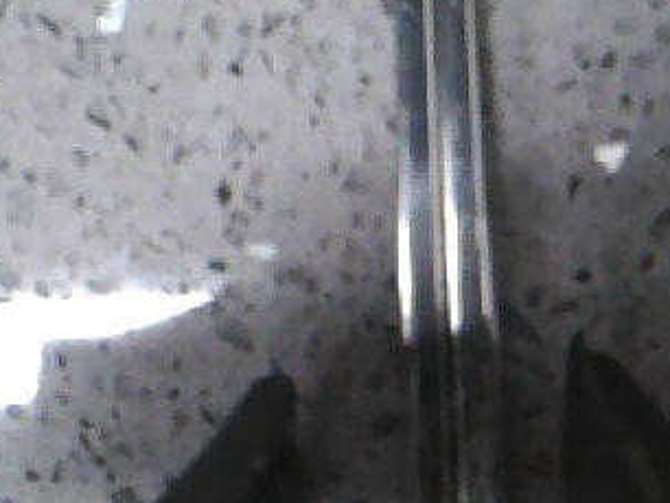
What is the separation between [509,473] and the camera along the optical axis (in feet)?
0.42

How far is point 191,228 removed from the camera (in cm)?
12.6

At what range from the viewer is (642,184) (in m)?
0.12

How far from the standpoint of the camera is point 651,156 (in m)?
0.12

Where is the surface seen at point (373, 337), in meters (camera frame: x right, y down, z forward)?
(0.004, 0.010, 0.126)

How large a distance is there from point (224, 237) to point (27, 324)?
25 mm

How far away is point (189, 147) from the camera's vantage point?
0.408ft

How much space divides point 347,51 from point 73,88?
31 millimetres

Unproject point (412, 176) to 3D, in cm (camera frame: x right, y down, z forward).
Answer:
(0.9, -0.9, 12.2)

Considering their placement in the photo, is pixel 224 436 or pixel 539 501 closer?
pixel 224 436

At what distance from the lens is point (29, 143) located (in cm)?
12.6

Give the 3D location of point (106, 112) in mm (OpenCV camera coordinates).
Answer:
(-26, -16, 125)

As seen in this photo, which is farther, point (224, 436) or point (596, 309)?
point (596, 309)

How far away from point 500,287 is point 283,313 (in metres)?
0.03

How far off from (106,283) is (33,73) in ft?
0.08

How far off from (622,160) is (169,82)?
0.171 feet

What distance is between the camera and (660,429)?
0.10 meters

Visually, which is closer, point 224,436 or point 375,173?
point 224,436

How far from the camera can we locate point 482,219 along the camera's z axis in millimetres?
122

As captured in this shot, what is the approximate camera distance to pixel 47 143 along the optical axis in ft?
0.41
